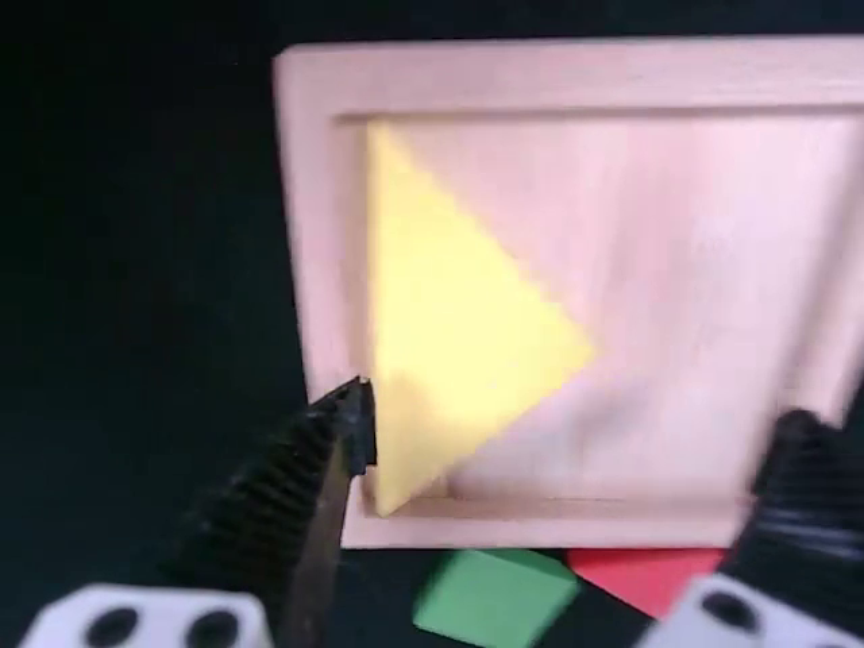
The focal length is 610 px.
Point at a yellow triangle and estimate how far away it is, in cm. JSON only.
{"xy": [447, 365], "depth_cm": 13.8}
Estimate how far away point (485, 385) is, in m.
0.14
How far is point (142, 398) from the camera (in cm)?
15.4
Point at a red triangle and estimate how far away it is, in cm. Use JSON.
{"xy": [643, 574], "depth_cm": 17.3}
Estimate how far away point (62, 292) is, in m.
0.14
